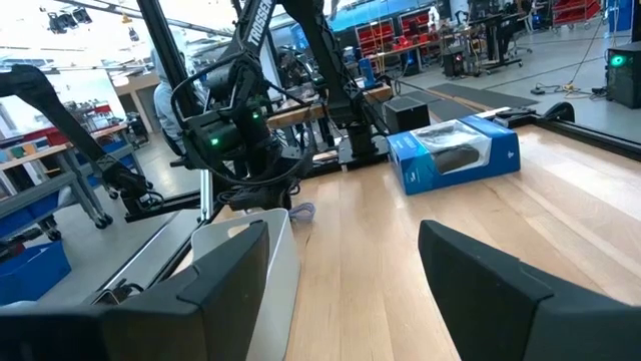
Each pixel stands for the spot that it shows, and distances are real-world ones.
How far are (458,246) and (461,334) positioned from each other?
2.3 cm

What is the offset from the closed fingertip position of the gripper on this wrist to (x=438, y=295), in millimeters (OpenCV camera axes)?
(24, 15, -15)

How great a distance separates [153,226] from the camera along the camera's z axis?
11.232 ft

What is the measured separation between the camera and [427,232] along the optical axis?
101 mm

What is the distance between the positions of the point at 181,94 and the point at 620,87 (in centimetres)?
384.2

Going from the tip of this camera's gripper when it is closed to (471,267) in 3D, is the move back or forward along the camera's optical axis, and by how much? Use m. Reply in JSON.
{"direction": "back", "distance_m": 0.031}

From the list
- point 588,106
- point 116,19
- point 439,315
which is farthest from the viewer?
point 116,19

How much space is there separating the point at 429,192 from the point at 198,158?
367 millimetres

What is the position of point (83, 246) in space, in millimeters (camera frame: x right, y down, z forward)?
(-2539, 711, 3451)

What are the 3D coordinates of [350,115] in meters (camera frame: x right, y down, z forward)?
(0.065, -0.140, 0.711)

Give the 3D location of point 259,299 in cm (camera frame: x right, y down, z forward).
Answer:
(-1.7, 3.4, 9.2)

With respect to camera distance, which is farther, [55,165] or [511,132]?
[55,165]

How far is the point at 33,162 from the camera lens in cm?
323.2

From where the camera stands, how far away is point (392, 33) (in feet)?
15.70

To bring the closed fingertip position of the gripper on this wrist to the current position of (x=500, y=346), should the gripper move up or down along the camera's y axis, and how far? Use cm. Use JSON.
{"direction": "down", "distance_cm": 1.7}

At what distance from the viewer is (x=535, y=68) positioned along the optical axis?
4.38 meters

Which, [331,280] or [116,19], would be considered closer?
[331,280]

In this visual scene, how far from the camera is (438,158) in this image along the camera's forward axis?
1.732ft

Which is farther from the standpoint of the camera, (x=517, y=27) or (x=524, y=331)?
(x=517, y=27)

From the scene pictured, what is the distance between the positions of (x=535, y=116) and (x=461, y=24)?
4.87 meters

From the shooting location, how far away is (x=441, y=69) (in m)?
5.09

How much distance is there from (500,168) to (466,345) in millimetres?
517

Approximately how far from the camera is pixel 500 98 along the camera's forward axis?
3615 mm

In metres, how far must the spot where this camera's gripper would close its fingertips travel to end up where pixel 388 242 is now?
0.35

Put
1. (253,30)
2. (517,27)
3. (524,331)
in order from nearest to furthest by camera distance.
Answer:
(524,331)
(253,30)
(517,27)

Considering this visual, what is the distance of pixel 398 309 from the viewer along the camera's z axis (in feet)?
1.08
